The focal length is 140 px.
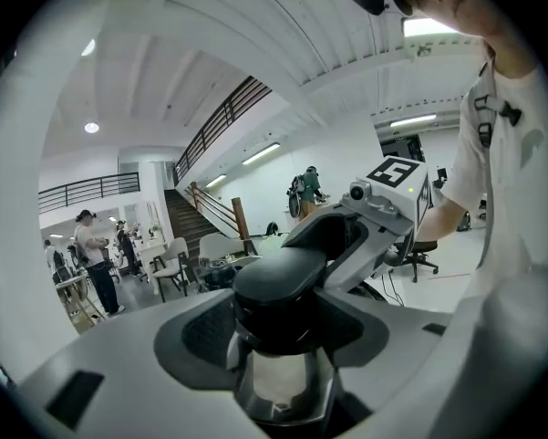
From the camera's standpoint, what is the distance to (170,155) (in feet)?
14.953

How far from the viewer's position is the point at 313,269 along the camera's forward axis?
0.103 m

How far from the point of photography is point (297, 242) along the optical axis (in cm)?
15.9

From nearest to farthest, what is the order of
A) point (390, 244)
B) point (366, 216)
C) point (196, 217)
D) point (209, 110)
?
point (390, 244) → point (366, 216) → point (196, 217) → point (209, 110)

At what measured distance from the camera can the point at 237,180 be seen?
4.337 m

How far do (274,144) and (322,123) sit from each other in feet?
3.593

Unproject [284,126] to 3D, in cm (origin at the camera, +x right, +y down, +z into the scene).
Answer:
(22.5, -205.2, 272.2)

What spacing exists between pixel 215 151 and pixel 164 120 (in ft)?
12.774

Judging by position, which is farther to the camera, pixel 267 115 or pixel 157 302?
pixel 267 115

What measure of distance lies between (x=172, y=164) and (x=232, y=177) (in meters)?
2.881

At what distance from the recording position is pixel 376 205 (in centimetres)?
13.5

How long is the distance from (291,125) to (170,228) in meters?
3.118

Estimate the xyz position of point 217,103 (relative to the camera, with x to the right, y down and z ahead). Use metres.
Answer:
(-2.160, -4.519, 4.234)

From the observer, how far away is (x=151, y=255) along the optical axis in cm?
166.4

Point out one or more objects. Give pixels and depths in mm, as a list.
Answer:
- black knob (279, 282): 93 mm

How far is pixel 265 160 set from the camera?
11.947 ft

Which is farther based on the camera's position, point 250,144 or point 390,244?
point 250,144

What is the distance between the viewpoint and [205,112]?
454.5 cm
